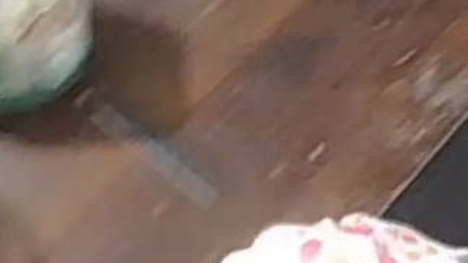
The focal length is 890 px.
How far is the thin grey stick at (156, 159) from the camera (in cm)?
47.9
